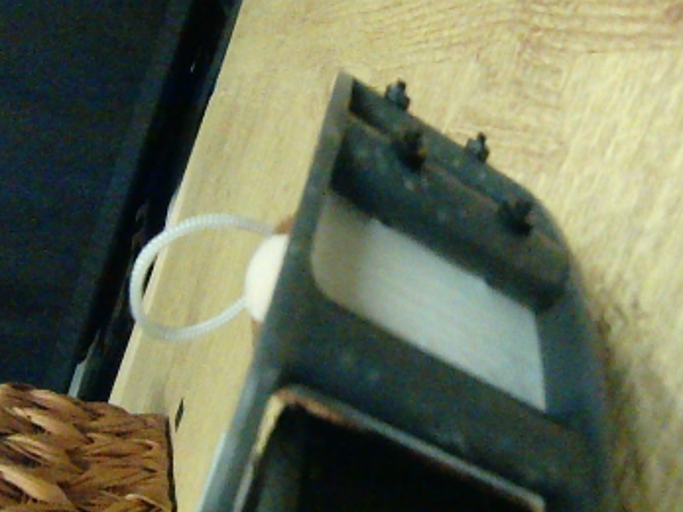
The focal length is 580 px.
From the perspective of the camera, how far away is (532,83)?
0.343 ft

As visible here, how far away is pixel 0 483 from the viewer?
0.694 ft

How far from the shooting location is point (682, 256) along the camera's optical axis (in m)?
0.07

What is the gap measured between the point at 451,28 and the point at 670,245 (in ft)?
0.29

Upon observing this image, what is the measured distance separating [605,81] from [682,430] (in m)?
0.05

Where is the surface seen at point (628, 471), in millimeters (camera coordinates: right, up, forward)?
(34, -25, 70)

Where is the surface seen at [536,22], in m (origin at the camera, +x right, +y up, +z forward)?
(0.037, 0.045, 0.109)

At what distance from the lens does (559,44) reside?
0.10m

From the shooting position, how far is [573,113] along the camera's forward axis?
3.66 inches

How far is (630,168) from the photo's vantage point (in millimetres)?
80

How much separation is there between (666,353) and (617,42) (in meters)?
0.05

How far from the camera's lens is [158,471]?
0.27m

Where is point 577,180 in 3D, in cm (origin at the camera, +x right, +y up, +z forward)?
(3.6, 1.2, 8.8)

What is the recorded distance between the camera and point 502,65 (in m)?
0.12

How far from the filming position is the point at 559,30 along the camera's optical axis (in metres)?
0.10
